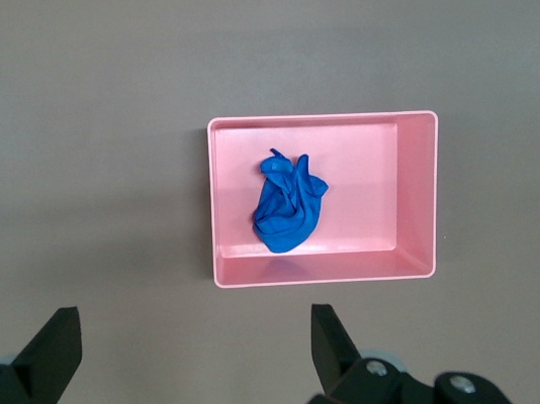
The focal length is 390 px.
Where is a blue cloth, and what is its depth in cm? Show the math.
Position in the image: (285, 218)
Endpoints: (280, 252), (296, 167)
Apparent size = sqrt((296 - 280)^2 + (252 - 167)^2) = 86 px
Physical size ≈ 14.4 cm
Depth = focal length * physical size / apparent size = 390 * 14.4 / 86 = 65.3 cm
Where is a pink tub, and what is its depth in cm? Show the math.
Position in the image: (375, 159)
Endpoints: (211, 203), (435, 193)
Apparent size = sqrt((435 - 211)^2 + (203 - 193)^2) = 224 px
Physical size ≈ 33.6 cm
Depth = focal length * physical size / apparent size = 390 * 33.6 / 224 = 58.5 cm
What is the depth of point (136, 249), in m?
0.649
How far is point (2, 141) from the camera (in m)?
0.626
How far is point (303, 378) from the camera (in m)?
0.678
